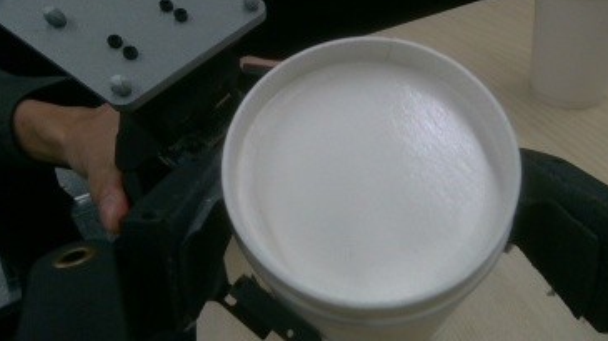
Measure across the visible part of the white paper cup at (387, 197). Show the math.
True size ≈ 6.5 cm
Endpoints: (257, 85), (482, 278)
Size in the image = √((482 - 257)² + (278 - 85)²) = 296 px
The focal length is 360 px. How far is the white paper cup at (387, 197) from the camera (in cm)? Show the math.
Distance = focal length · true size / size in the image = 360 · 6.5 / 296 = 7.9 cm
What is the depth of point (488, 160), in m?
0.09
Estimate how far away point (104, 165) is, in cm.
18.3
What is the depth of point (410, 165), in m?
0.09
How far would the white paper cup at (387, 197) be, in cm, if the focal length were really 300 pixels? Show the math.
Distance = focal length · true size / size in the image = 300 · 6.5 / 296 = 6.6 cm
